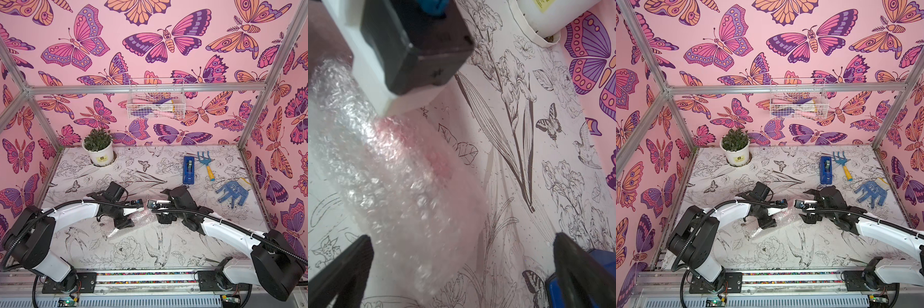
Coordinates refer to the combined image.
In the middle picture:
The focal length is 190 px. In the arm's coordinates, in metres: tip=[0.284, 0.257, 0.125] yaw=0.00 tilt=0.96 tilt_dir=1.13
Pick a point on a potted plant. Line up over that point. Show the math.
Potted plant: at (542, 6)
Where the gripper would land: (403, 231)
Error right in the picture ~ 0.213 m
Error up in the picture ~ 0.386 m
Picture right, in the arm's axes = (cos(yaw), sin(yaw)) = (cos(0.00), sin(0.00)) = (1.000, 0.000)
Picture up, in the arm's axes = (-sin(yaw), cos(yaw)) = (0.000, 1.000)
Move = error right * picture right + error up * picture up = 0.213 * (1.000, 0.000) + 0.386 * (0.000, 1.000) = (0.213, 0.386) m
New position = tip + move = (0.284, 0.257) + (0.213, 0.386) = (0.497, 0.643) m
Length of the move = sqrt(0.213**2 + 0.386**2) = 0.441 m
Lined up to begin with (within 0.02 m)? 0.441 >= 0.02, so no
